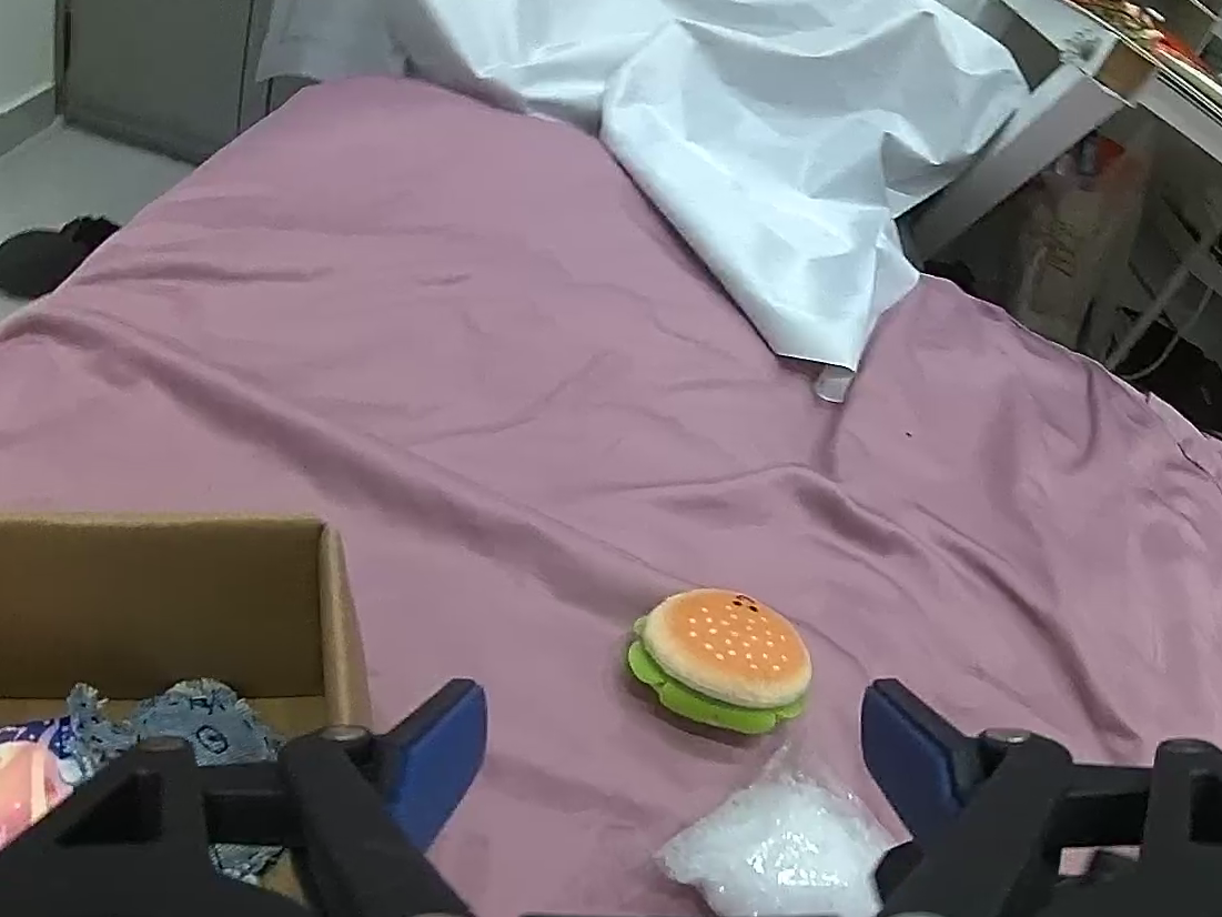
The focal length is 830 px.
**Question:** If the frame were rotated by two half-turns, where would the plush hamburger at (719, 659) sit relative to the slipper at (29, 264), right or left?
**Answer:** right

**Question:** If the photo were rotated 180 degrees, would the slipper at (29, 264) be to the right or left of the plush hamburger at (719, 659)?
**Answer:** right

**Question:** Is the horizontal gap from the cardboard box at (34, 610) to the right edge bigger than half the image width?
**Answer:** yes

